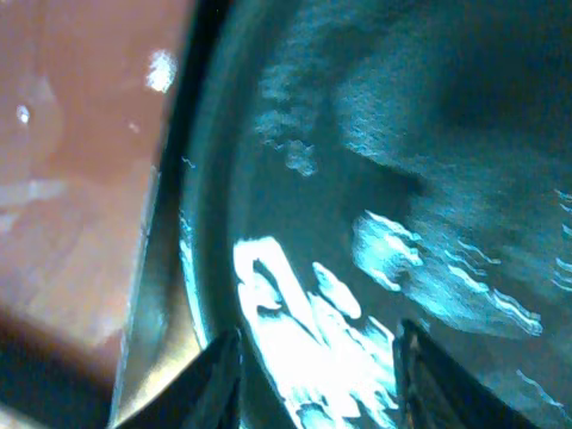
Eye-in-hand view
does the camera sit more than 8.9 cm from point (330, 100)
yes
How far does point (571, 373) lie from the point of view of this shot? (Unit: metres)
roughly 0.150 m
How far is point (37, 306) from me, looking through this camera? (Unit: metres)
roughly 0.231 m
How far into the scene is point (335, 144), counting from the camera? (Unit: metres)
roughly 0.160 m
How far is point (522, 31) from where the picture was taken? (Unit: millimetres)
roughly 131 mm
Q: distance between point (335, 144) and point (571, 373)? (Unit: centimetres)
roughly 13.5 cm
